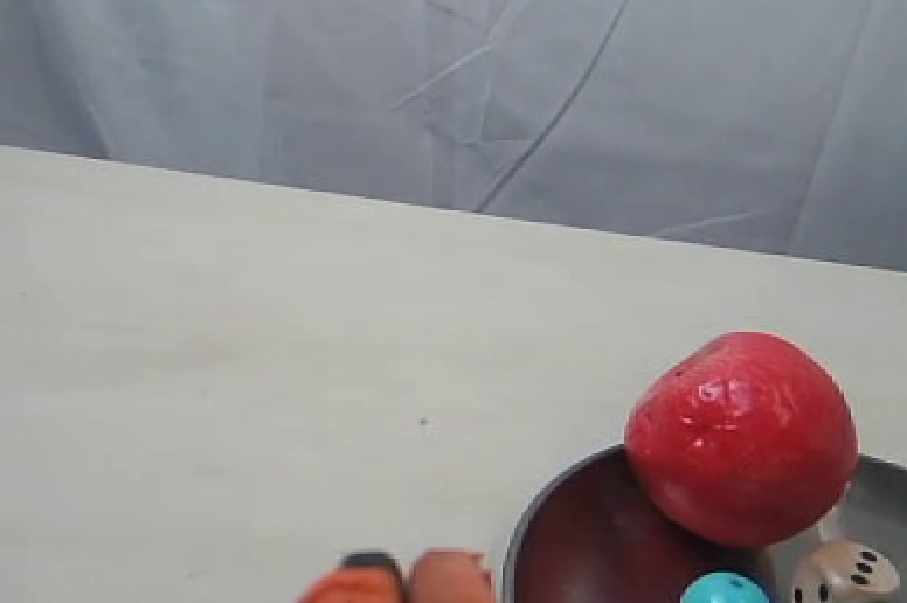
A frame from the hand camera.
With an aperture of 16 cm, is the gripper wide enough for the apple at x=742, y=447? Yes or no? -> yes
Pick the apple as your reference: is the plate at x=597, y=576 to the left or to the right in the frame? -> left
Toward the plate at x=597, y=576 in the image: is the apple moved up or down? -> down
